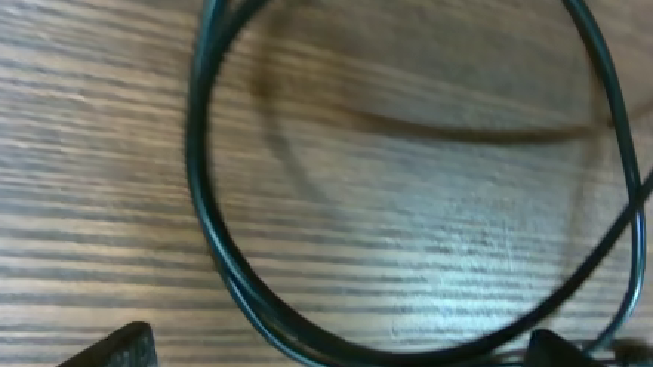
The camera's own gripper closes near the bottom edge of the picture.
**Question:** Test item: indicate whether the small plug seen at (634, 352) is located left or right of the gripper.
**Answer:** Right, judging by the image.

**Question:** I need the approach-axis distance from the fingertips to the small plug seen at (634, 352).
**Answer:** Looks like 0.070 metres.

